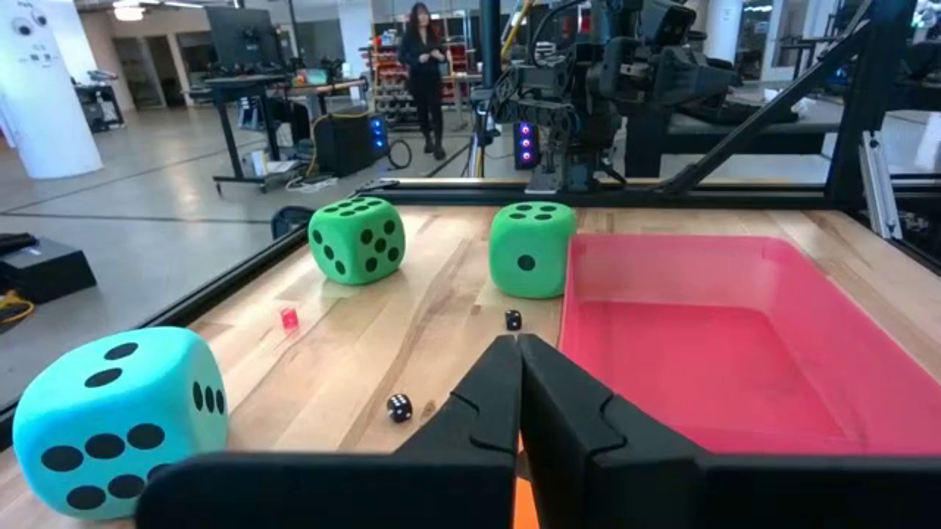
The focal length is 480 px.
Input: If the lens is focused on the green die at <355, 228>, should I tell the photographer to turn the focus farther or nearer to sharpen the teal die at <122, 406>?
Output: nearer
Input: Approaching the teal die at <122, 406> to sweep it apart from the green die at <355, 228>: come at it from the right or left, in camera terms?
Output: right
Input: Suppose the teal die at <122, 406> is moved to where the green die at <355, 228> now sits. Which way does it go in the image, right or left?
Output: right
